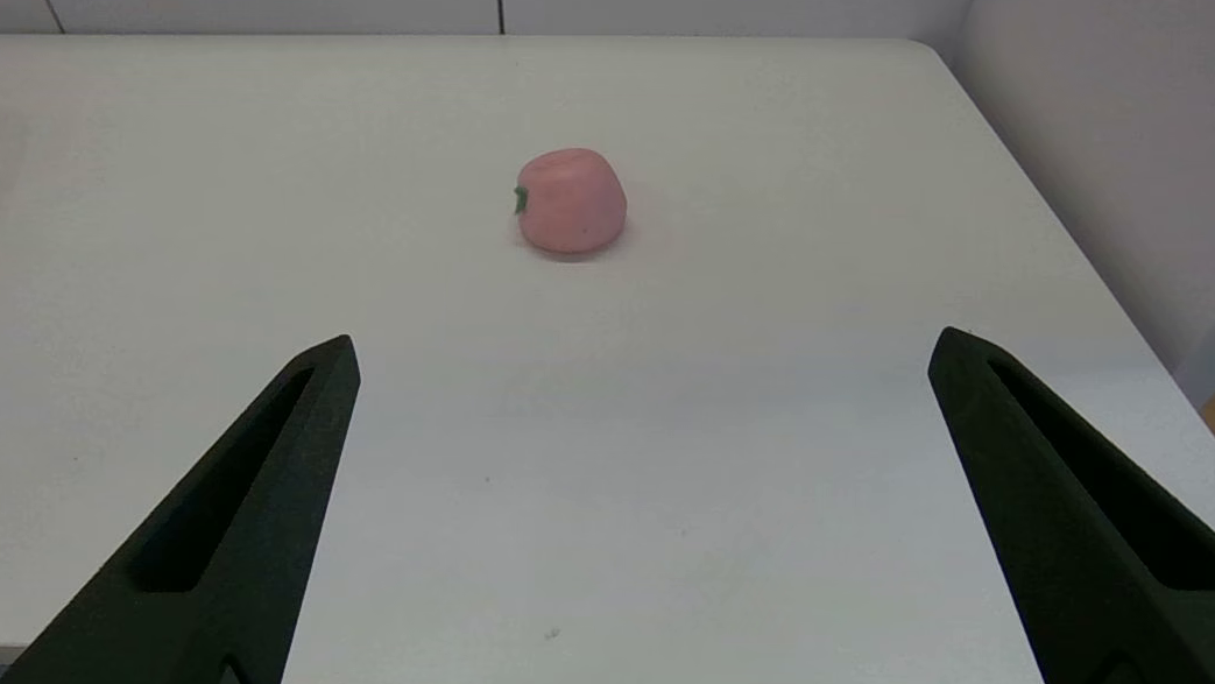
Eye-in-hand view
width (the peach near x=572, y=201) ... 6.0 cm
